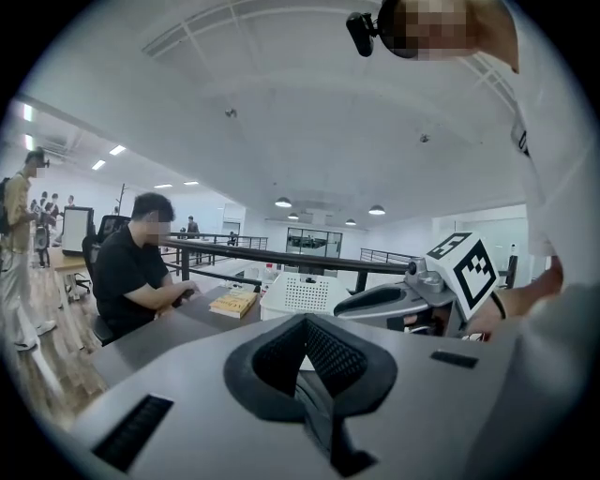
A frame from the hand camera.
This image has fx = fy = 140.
The distance between the camera and the spot at pixel (330,121) comes out to 7 ft.
The distance between the lens and the spot at pixel (272,237) is 24 ft.
Between the spot at pixel (422,317) and the spot at pixel (357,142), the more distant from the lens is the spot at pixel (357,142).
distance from the spot at pixel (422,317) to the spot at pixel (401,254) is roughly 17 ft
Between the spot at pixel (431,213) and the spot at pixel (388,139), the one lying at greater depth is the spot at pixel (431,213).
The range from the camera to the spot at pixel (401,254) is 14 ft.
